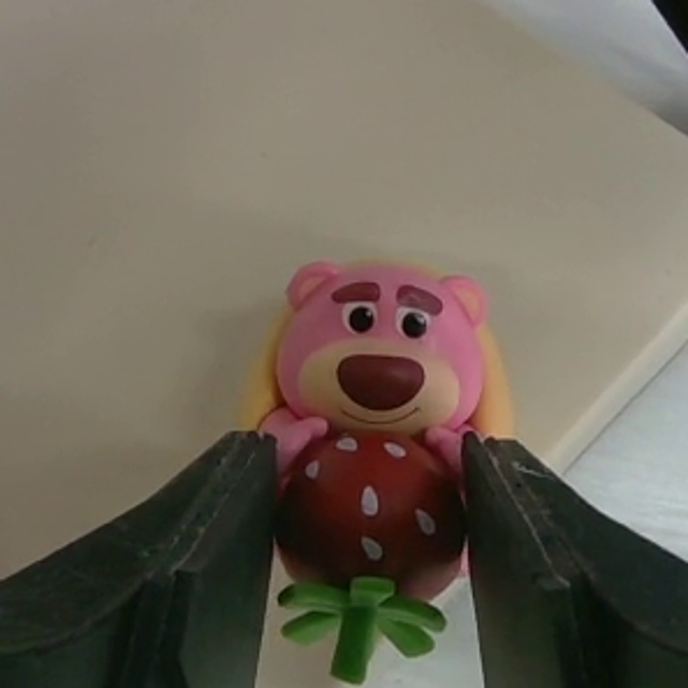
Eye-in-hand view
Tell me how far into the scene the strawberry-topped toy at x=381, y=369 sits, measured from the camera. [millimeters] 144 millimeters.
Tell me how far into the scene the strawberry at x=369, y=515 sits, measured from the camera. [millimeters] 132 millimeters.
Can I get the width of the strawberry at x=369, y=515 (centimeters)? 2.7 centimeters.
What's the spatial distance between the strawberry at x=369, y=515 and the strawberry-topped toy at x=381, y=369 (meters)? 0.024 meters.
